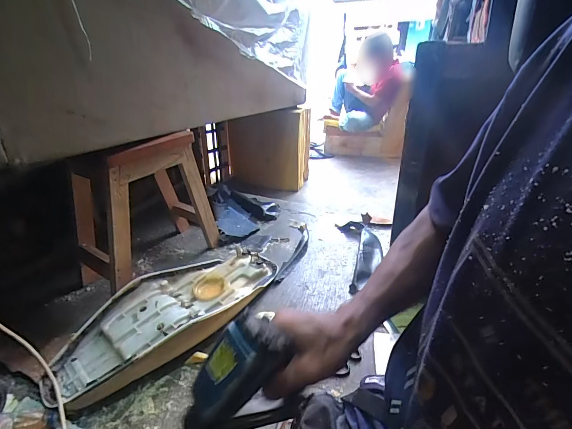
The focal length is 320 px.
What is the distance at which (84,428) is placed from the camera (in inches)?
27.21

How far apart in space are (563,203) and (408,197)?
64.5cm

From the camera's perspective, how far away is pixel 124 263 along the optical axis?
95.4 cm

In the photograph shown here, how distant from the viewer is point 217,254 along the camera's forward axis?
4.062 ft

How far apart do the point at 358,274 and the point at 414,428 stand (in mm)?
778

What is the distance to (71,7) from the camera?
665 mm

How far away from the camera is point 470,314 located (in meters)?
0.24

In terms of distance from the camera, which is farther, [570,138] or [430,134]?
[430,134]

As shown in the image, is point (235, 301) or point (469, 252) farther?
point (235, 301)

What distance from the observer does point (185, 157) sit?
1.04 m

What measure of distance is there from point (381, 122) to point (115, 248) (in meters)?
1.99

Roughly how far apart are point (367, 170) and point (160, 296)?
67.03 inches

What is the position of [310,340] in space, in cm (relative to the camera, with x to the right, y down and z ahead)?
(2.4, 12.5, 31.9)

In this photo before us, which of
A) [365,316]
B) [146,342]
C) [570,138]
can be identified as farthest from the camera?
[146,342]

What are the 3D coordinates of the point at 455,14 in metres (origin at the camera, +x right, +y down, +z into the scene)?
(0.559, -0.659, 1.062)

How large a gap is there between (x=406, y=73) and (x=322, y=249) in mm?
1687

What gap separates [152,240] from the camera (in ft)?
4.30

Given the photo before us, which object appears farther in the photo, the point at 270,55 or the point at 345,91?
the point at 345,91

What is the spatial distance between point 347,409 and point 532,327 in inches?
11.83

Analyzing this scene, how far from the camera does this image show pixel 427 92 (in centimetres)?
65.3

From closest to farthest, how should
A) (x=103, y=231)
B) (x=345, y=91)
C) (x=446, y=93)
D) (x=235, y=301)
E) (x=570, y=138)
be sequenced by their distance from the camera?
1. (x=570, y=138)
2. (x=446, y=93)
3. (x=235, y=301)
4. (x=103, y=231)
5. (x=345, y=91)

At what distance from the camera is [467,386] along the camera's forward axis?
242 mm

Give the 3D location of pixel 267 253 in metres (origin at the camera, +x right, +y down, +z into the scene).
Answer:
(-0.071, 0.151, 1.240)
